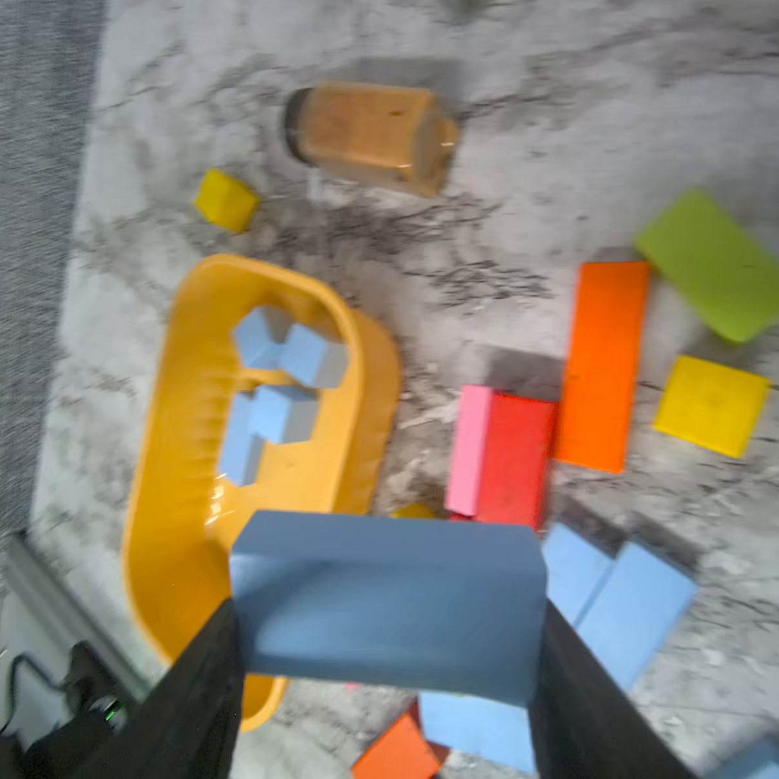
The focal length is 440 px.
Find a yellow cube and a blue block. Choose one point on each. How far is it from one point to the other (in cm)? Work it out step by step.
Yellow cube: pixel (712, 396), depth ≈ 16.7 cm
Blue block: pixel (409, 604), depth ≈ 8.6 cm
Gap across the image ≈ 12.6 cm
Depth gap = 16.7 - 8.6 = 8.1 cm
Total distance = √(gap across the image² + depth gap²) = √(12.6² + 8.1²) = 15.0 cm
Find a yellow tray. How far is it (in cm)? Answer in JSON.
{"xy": [189, 517], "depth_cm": 34.3}
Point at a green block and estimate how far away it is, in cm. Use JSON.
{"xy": [738, 287], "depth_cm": 17.6}
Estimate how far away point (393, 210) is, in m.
0.284
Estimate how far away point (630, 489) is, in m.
0.207
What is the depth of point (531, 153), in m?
0.239
